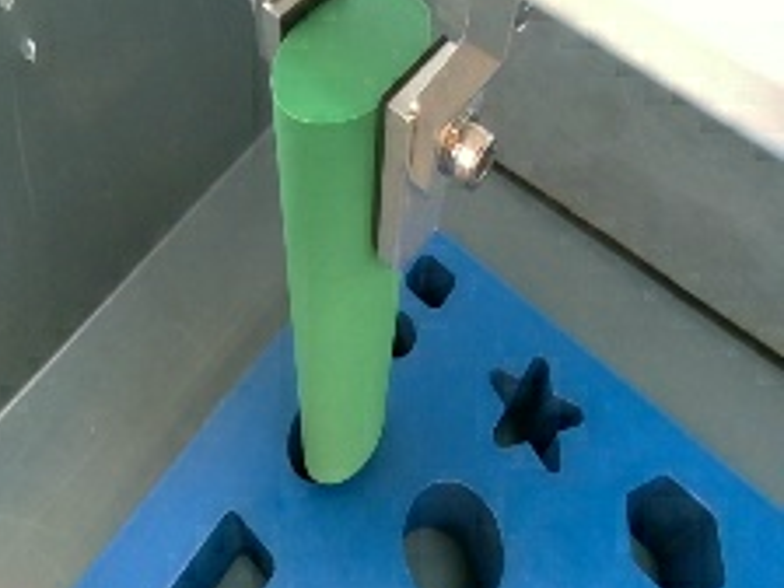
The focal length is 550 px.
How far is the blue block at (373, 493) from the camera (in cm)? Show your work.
Actual size ≈ 27.0 cm
Edges: (152, 493), (754, 493)
Size in the image = 754 − 152 = 602 px
Depth = focal length × actual size / size in the image = 550 × 27.0 / 602 = 24.7 cm
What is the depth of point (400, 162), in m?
0.112
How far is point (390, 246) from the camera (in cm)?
12.9
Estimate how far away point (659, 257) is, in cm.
35.3
